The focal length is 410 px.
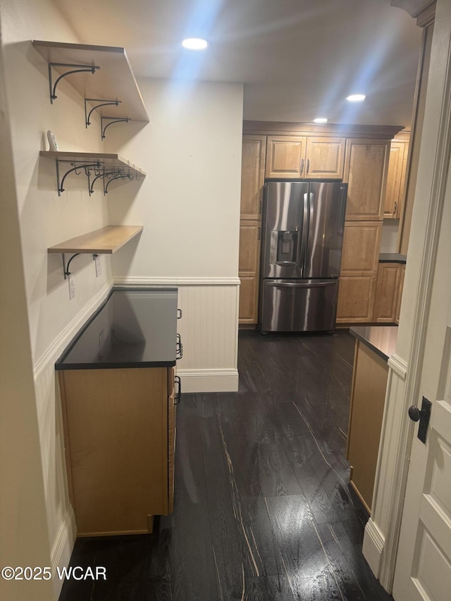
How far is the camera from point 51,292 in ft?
5.49

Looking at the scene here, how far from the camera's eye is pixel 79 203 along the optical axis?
7.12ft

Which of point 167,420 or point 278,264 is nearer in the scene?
point 167,420

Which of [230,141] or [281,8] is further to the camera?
[230,141]

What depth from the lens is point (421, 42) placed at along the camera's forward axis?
5.43 feet

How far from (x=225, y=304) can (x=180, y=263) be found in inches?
18.8

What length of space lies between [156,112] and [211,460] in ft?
7.94

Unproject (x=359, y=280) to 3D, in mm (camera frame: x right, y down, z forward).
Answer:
(1643, -250, 5016)

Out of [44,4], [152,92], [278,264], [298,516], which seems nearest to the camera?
[44,4]

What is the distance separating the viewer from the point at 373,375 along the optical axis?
1.99 metres

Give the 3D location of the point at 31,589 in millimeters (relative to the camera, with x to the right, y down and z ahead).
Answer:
(-733, 1091, 1548)

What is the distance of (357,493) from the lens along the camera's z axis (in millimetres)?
2225

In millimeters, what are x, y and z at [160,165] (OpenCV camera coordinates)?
(-485, -1007, 3049)

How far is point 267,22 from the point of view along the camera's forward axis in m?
1.94

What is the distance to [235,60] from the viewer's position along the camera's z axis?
246 cm

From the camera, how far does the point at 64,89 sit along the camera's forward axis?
6.13 ft

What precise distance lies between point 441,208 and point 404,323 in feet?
1.50

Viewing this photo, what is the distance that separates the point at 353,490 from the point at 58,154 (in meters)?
2.20

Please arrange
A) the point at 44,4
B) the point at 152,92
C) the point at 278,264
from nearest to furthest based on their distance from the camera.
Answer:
the point at 44,4
the point at 152,92
the point at 278,264

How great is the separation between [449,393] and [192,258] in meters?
2.24

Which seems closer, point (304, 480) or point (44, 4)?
point (44, 4)

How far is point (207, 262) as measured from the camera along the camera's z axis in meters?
3.23

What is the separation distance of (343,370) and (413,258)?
263 cm
